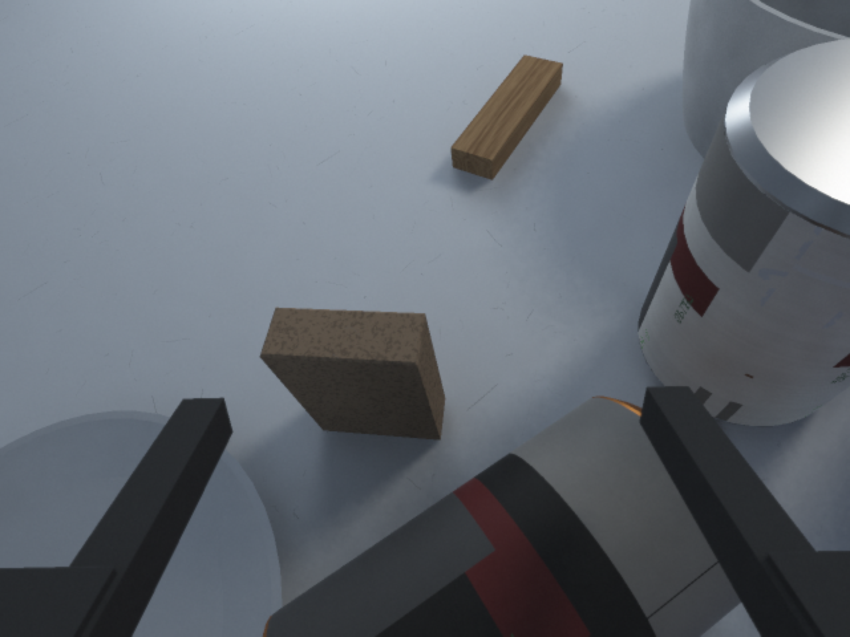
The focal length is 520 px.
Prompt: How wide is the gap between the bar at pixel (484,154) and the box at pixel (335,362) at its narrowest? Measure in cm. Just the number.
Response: 12.9

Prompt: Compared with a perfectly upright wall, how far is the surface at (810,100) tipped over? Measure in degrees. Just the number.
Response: 90

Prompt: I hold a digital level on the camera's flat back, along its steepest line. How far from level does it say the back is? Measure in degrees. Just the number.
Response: 33

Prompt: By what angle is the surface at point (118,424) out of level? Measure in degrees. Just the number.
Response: 28

